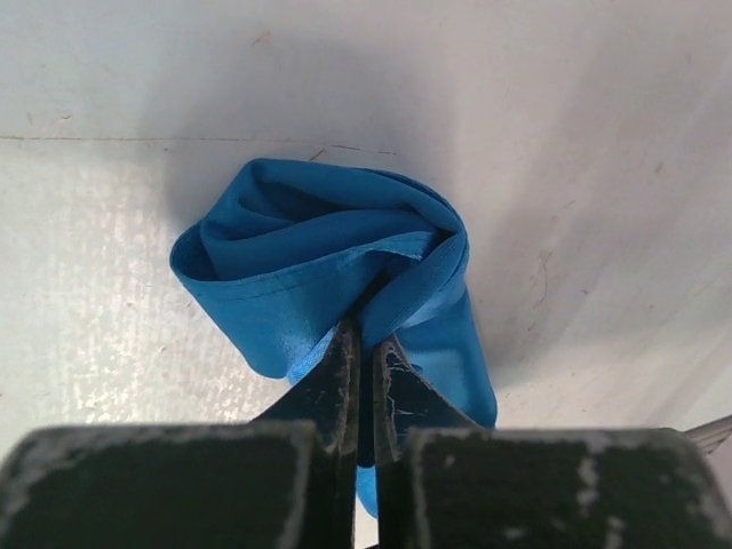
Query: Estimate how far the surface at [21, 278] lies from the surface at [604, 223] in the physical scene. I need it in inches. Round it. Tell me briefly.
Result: distance from the surface at [604, 223] to the surface at [21, 278] is roughly 10 inches
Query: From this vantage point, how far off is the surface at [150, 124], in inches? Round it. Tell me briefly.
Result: The surface at [150, 124] appears at a camera distance of 5 inches.
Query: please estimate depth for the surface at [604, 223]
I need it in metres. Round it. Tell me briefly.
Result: The z-distance from the camera to the surface at [604, 223] is 0.24 metres.
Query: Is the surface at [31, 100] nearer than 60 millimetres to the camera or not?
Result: no
